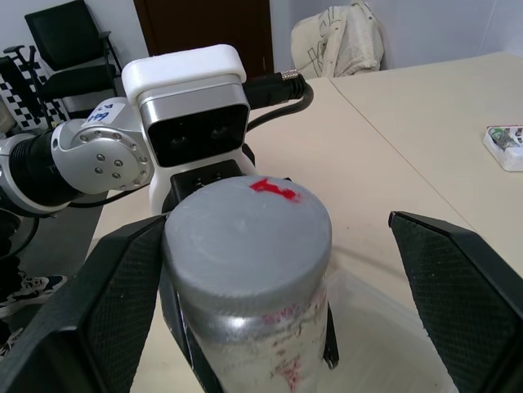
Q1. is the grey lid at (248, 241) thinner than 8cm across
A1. yes

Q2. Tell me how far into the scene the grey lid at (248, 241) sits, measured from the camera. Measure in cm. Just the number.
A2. 8.4

